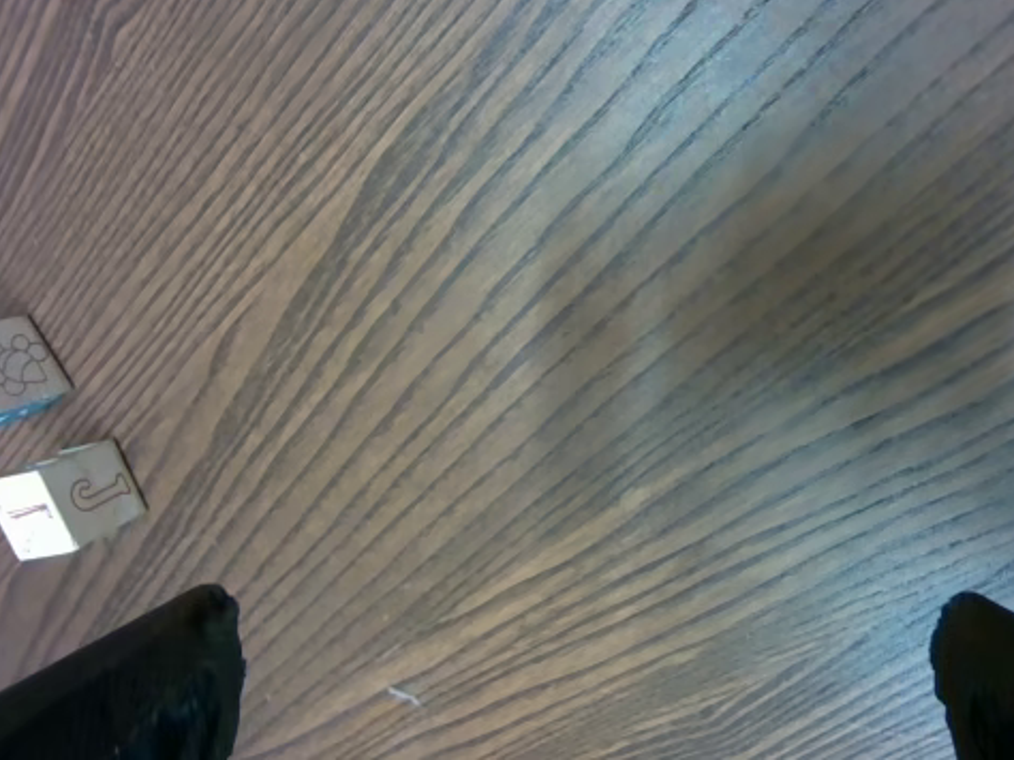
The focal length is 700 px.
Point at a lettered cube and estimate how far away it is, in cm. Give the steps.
Position in the image: (60, 504)
Edges: (49, 461), (81, 545)
Apparent size = sqrt((81 - 49)^2 + (545 - 461)^2) = 90 px
Physical size ≈ 3.0 cm
Depth = focal length * physical size / apparent size = 700 * 3.0 / 90 = 23.3 cm
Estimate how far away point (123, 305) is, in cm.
23.4
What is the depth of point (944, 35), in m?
0.151
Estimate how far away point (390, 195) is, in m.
0.197
